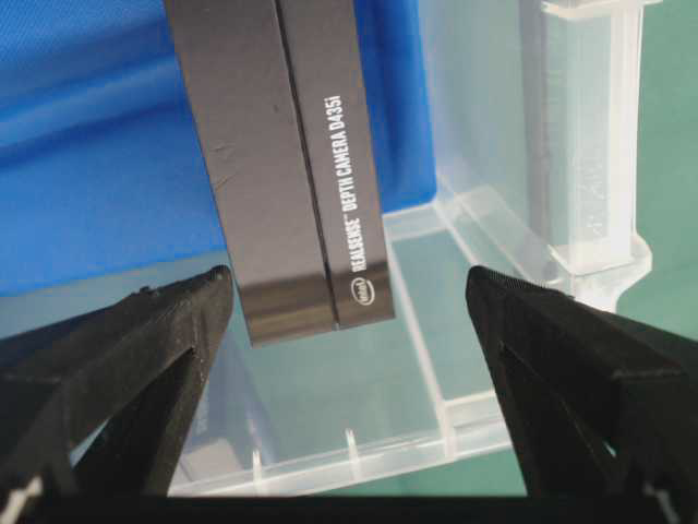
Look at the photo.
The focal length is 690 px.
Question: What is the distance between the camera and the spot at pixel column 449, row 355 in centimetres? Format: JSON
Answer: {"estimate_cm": 24.9}

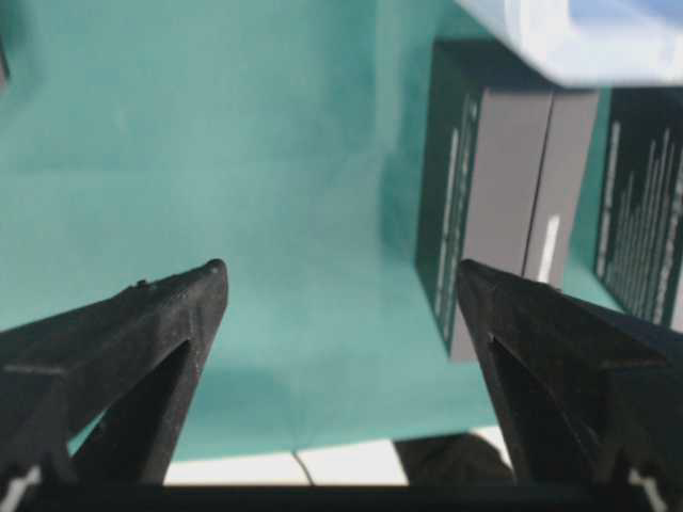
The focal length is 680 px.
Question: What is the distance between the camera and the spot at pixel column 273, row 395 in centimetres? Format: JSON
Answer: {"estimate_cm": 45.9}

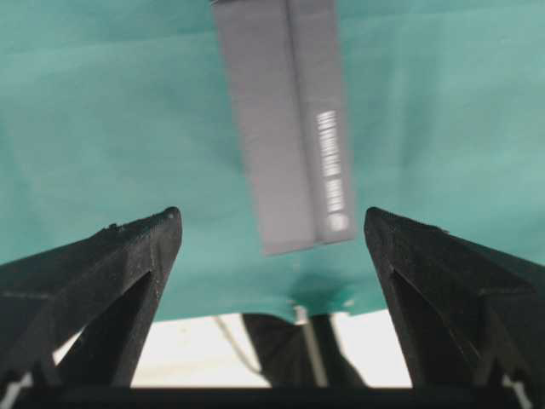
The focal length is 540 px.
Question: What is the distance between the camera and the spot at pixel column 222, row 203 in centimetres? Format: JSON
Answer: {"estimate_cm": 38.9}

